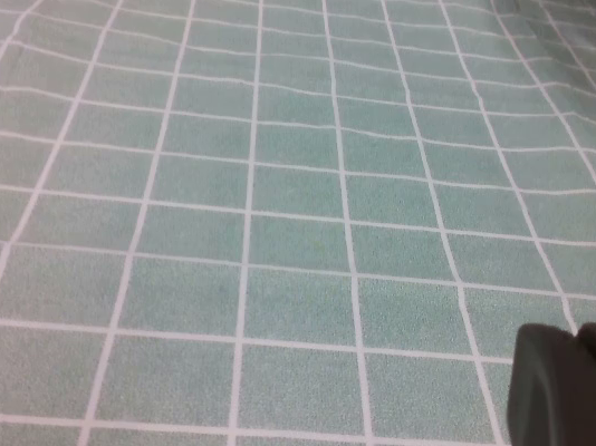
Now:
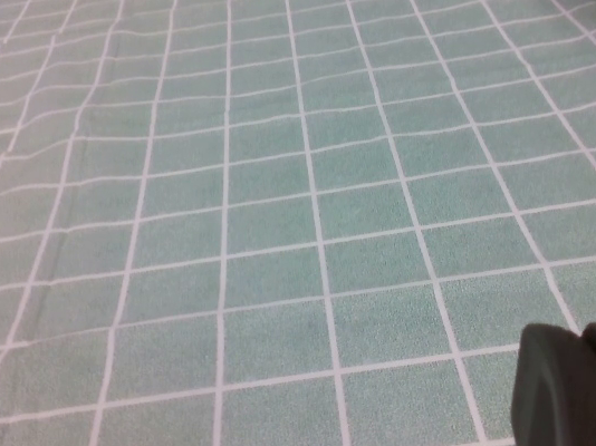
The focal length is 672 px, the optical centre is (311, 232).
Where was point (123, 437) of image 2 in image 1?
out of view
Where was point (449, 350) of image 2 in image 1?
[353, 343]
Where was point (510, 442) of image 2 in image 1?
[394, 442]
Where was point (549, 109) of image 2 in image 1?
[491, 144]
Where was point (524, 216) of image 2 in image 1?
[448, 235]
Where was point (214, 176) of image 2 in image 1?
[153, 119]
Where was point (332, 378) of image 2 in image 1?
[232, 345]
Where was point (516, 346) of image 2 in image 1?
[418, 353]
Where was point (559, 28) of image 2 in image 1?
[515, 73]
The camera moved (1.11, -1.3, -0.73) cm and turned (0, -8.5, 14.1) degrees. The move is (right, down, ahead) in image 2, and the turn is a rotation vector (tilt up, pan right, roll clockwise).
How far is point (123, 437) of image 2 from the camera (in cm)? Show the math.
Match in image 1: out of view, so can't triangulate
Estimated depth ≈ 25.9 cm
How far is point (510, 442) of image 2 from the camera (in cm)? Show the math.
Match in image 1: (394, 442)
Lens distortion: small
With the camera's turn undone = (394, 442) rotated by (0, 8.5, -14.1) degrees = (548, 410)
Shift in x = 548 - 510 = 38 px
Pixels from centre = 548 - 311 = 237 px
Depth = (focal length * move right - pixels from centre * move ahead) / shift = (672 * 1.11 - 237 * (-0.73)) / 38 = (745.92 - (-173.01)) / 38 = 918.93 / 38 = 24.2 cm
